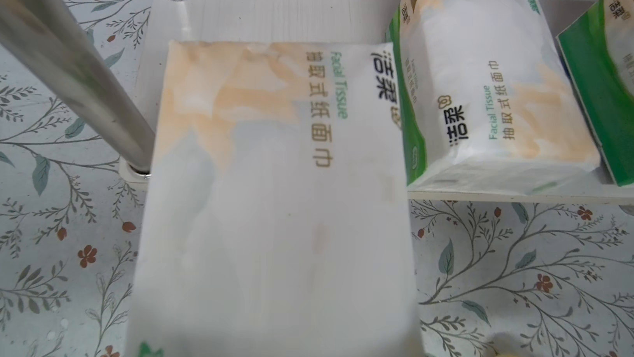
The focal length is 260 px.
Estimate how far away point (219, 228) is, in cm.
6.9
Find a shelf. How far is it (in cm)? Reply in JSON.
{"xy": [268, 7], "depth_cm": 22.8}
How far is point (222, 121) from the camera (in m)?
0.080
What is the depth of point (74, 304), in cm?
21.1
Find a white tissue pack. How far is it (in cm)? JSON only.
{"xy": [273, 206], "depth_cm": 7.1}
